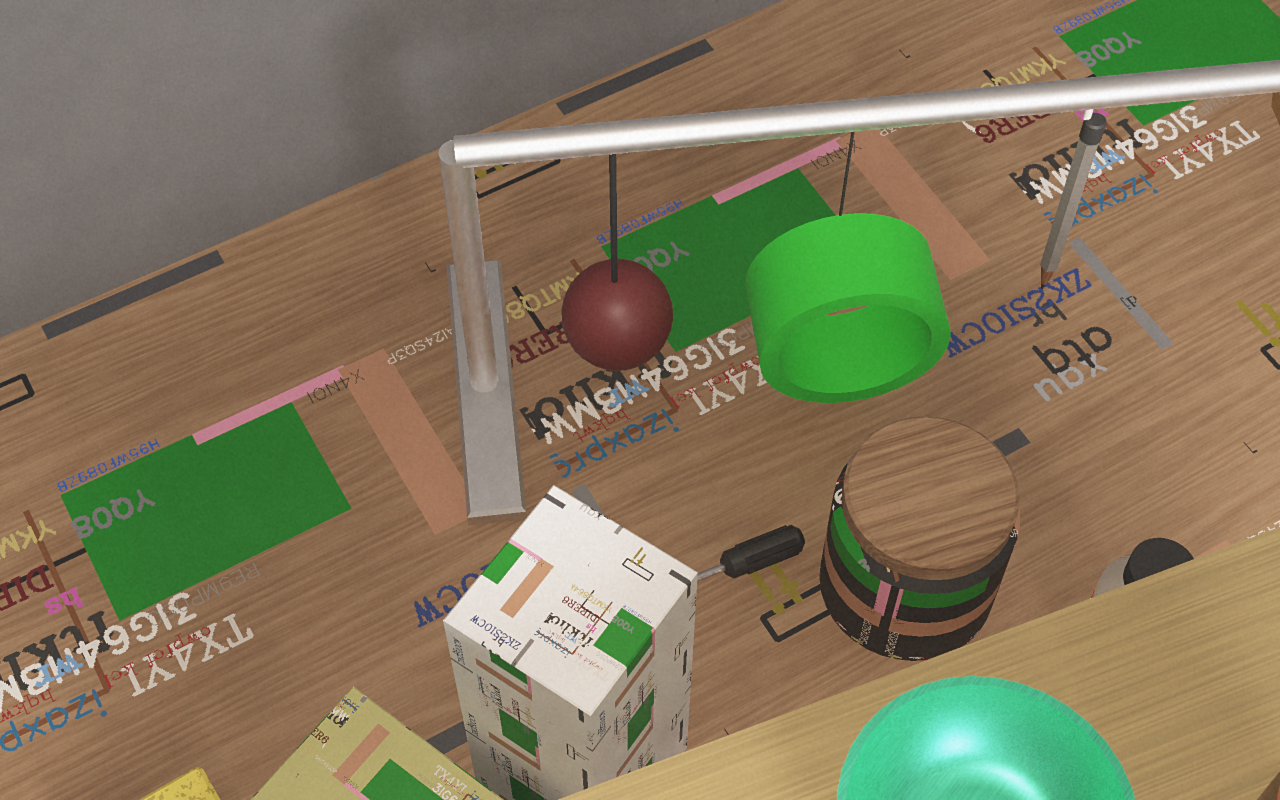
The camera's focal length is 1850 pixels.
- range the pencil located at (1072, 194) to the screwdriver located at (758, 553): 23.2 centimetres
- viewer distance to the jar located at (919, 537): 82.8 centimetres
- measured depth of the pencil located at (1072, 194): 88.9 centimetres
